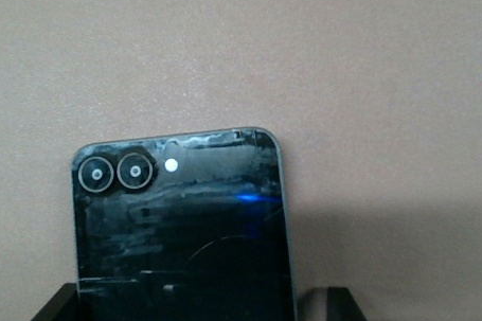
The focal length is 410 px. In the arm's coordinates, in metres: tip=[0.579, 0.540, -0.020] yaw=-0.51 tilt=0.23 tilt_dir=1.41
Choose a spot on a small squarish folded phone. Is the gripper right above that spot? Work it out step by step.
Small squarish folded phone: at (182, 263)
Where the gripper would land: (209, 296)
Error right in the image ≈ -0.004 m
Error up in the image ≈ 0.020 m
Image right, in the arm's axes = (cos(yaw), sin(yaw)) = (cos(-0.51), sin(-0.51)) = (0.873, -0.488)
Image up, in the arm's axes = (-sin(yaw), cos(yaw)) = (0.488, 0.873)
Move = error right × image right + error up × image up = -0.004 × (0.873, -0.488) + 0.020 × (0.488, 0.873) = (0.006, 0.019) m
New position = tip + move = (0.579, 0.540) + (0.006, 0.019) = (0.585, 0.559) m
Distance to move = √(0.006² + 0.019²) = 0.01992 m
Lined up (within 0.02 m)? 0.01992 < 0.02, so yes
